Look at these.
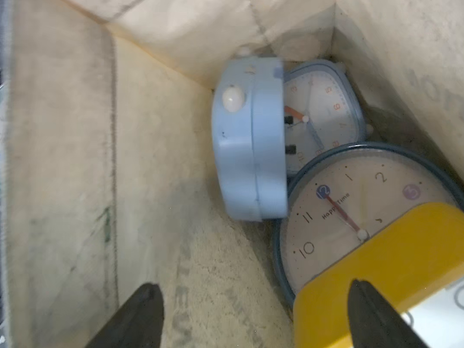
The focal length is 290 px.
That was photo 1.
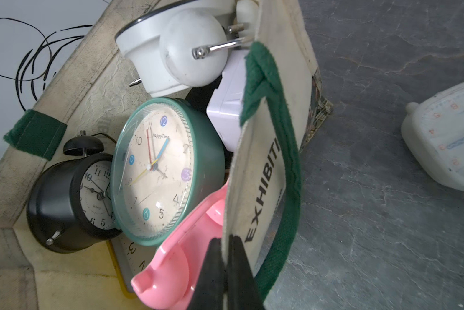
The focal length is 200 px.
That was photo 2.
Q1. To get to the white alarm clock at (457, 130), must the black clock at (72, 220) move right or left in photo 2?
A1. right

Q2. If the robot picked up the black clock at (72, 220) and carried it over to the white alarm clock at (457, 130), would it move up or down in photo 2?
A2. up

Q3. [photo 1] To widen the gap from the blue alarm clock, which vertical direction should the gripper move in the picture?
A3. down

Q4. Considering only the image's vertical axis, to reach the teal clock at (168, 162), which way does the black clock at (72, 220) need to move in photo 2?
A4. up

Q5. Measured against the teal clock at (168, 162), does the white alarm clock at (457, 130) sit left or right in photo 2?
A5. right

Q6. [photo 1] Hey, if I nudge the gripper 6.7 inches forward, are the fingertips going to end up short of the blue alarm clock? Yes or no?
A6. no

